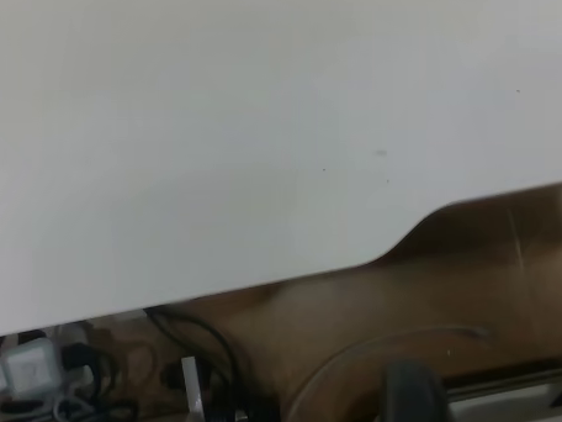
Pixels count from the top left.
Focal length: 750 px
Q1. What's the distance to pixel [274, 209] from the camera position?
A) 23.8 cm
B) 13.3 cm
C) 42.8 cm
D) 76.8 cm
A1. C

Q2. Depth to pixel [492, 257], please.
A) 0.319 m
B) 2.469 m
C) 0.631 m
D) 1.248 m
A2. D

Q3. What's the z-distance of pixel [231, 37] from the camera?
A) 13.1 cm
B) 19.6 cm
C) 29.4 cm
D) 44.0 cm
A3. D

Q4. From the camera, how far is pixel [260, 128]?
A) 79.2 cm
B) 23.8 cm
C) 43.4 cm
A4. C

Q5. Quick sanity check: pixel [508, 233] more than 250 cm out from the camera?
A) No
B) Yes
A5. A

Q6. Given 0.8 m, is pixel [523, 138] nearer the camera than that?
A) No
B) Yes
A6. B

